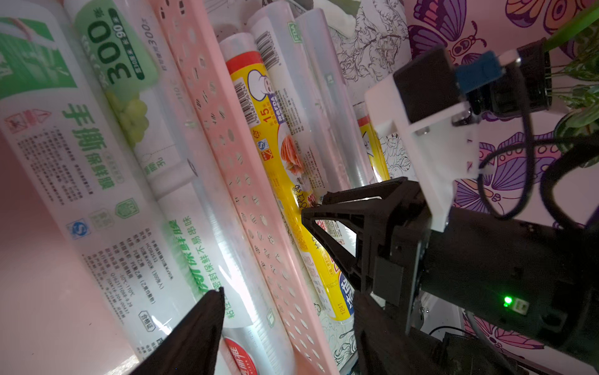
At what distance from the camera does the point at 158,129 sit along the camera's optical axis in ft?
0.44

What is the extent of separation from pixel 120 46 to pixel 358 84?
30.2 centimetres

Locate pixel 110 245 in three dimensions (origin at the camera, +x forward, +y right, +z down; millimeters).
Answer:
(118, -101, 32)

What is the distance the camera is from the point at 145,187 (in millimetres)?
128

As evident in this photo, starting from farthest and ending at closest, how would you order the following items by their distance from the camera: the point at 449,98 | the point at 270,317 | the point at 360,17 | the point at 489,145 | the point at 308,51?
1. the point at 489,145
2. the point at 360,17
3. the point at 308,51
4. the point at 270,317
5. the point at 449,98

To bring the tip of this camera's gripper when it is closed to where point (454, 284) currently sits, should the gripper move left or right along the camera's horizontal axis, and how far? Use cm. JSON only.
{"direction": "right", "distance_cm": 9.4}

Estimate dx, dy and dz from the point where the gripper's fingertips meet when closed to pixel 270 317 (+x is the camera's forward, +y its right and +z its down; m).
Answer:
(0.081, -0.017, 0.054)

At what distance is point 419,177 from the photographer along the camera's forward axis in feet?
0.40

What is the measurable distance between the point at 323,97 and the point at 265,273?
6.70 inches

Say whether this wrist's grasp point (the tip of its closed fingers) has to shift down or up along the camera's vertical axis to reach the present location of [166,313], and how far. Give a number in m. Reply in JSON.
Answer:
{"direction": "down", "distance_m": 0.025}

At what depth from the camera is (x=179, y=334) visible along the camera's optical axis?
0.07 meters

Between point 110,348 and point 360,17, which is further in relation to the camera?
point 360,17

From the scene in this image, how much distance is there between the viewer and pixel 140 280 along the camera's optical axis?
0.408 ft

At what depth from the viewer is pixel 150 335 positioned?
12.7 cm

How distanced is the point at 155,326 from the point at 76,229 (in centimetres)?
6.9

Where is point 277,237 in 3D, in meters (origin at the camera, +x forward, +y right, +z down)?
(0.143, -0.009, 0.034)

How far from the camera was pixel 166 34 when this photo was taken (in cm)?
13.6

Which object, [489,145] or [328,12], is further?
[489,145]

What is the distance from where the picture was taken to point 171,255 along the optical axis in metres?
0.14

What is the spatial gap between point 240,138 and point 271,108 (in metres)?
0.07

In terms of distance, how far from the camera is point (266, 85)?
0.18 metres

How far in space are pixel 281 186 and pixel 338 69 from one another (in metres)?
0.14

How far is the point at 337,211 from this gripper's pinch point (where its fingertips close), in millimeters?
78

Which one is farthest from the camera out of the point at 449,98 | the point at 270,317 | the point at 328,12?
the point at 328,12

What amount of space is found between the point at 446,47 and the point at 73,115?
0.59 m

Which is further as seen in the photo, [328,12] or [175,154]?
[328,12]

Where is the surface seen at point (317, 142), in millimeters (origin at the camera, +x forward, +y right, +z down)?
(213, 27, -39)
